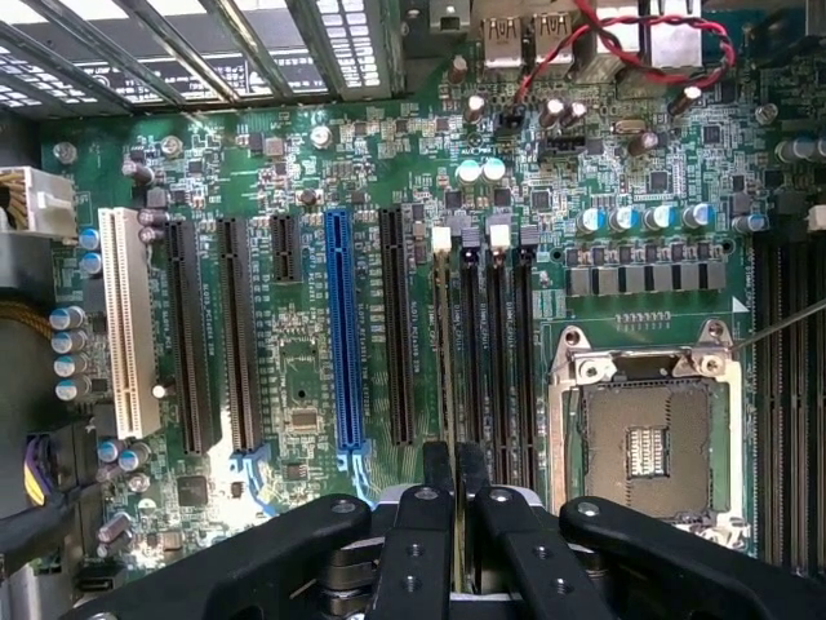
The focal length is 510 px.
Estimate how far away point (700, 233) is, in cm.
19.8
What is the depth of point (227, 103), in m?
0.196
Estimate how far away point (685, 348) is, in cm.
19.8
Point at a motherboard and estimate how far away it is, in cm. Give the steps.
Position in the image: (319, 291)
Endpoints: (83, 320), (752, 293)
Size in pixels = sqrt((752 - 83)^2 + (320 - 293)^2) = 670 px
Actual size: about 26.7 cm
Depth = focal length * actual size / size in pixels = 510 * 26.7 / 670 = 20.3 cm
